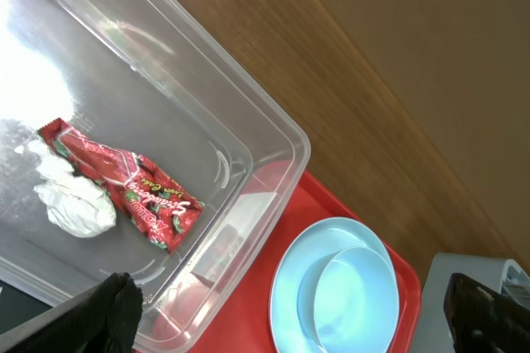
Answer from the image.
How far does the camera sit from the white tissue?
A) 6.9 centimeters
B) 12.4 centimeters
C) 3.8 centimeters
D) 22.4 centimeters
D)
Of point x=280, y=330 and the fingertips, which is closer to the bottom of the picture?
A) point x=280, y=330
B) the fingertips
A)
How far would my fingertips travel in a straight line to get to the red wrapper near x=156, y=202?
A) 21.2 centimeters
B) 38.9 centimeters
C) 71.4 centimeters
A)
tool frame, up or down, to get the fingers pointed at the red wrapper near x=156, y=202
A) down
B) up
A)
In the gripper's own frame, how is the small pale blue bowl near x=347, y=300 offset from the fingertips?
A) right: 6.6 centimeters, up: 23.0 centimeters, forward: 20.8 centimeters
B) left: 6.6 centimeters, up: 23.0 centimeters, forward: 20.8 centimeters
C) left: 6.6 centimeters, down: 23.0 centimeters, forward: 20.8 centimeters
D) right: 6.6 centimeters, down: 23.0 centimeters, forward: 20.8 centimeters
D)
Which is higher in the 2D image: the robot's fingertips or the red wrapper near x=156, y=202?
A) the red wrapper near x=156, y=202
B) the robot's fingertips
A)
